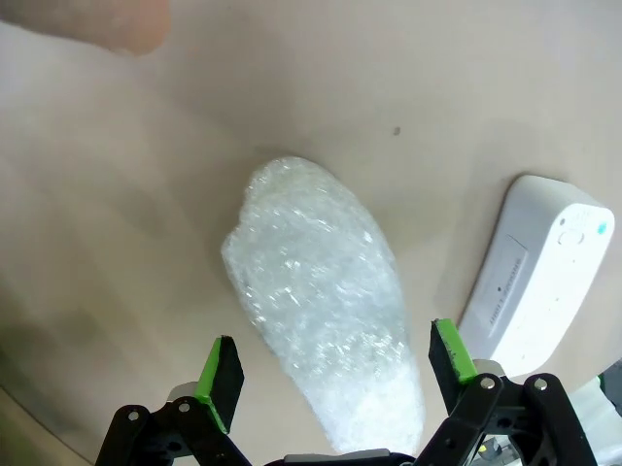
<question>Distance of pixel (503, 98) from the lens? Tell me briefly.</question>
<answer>Looks like 163 mm.</answer>
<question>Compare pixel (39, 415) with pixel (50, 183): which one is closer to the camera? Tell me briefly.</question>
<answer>Pretty sure it's pixel (50, 183).</answer>
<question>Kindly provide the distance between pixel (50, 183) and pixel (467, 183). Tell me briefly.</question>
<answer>Around 235 mm.</answer>
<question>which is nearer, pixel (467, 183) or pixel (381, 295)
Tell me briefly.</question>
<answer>Closer: pixel (381, 295)</answer>
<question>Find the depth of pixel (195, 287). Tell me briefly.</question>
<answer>About 197 mm.</answer>
